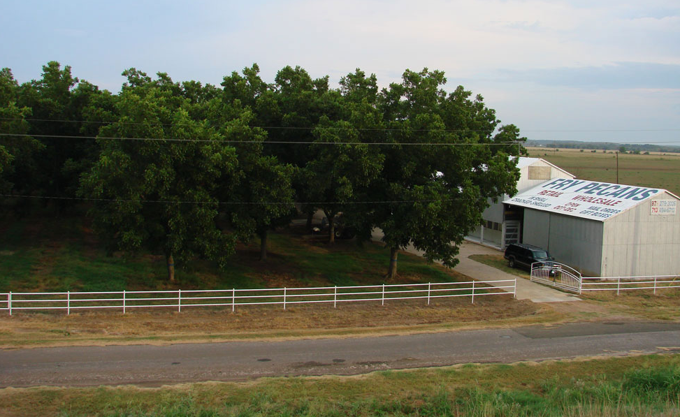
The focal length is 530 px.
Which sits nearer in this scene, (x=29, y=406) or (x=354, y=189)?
(x=29, y=406)

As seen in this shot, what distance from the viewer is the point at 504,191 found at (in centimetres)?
2617

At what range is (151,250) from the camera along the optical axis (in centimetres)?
2300

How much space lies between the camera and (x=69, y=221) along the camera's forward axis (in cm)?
3723

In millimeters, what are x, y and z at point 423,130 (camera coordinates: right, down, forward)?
(3873, -3620, 24479)

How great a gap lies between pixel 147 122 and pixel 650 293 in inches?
962

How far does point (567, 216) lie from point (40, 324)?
1057 inches

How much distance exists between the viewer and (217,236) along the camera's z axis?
73.4 feet

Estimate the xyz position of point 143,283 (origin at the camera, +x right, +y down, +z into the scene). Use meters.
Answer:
(-9.13, 3.51, 24.47)

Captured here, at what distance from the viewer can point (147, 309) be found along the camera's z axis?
66.0 feet

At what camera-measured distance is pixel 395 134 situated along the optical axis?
82.3 feet

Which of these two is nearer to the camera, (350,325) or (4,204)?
(350,325)

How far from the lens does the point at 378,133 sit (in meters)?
24.9

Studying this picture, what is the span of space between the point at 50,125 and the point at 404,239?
23.4 meters

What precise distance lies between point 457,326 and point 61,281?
17.6 metres

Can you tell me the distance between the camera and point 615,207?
28768 millimetres

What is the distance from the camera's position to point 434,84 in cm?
2670

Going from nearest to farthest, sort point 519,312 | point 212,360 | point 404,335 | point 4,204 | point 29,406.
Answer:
point 29,406
point 212,360
point 404,335
point 519,312
point 4,204

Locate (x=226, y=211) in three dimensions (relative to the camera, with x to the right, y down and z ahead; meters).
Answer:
(-5.23, 0.16, 24.36)

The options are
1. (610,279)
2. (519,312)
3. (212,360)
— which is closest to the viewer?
(212,360)

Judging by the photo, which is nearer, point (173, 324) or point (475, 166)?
point (173, 324)

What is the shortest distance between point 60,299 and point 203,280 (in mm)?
6445

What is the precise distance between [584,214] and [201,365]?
23543 mm
